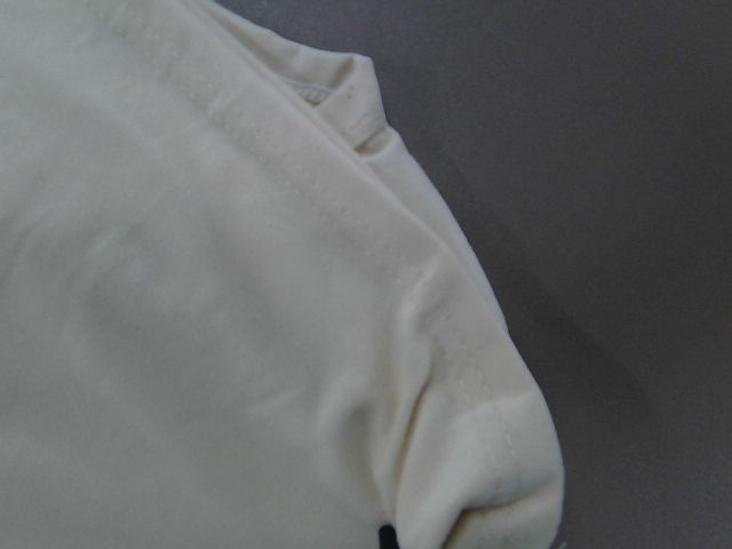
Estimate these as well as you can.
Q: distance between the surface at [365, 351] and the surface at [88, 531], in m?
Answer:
It comes to 0.094 m.
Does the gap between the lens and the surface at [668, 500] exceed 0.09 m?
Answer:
yep
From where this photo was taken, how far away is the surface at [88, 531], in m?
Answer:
0.150 m or so.
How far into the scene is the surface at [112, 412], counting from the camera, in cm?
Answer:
Looks like 15.1 cm.
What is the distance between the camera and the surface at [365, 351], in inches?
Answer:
The surface at [365, 351] sits about 5.9 in away.
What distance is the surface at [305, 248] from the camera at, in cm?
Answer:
That's 15.4 cm.
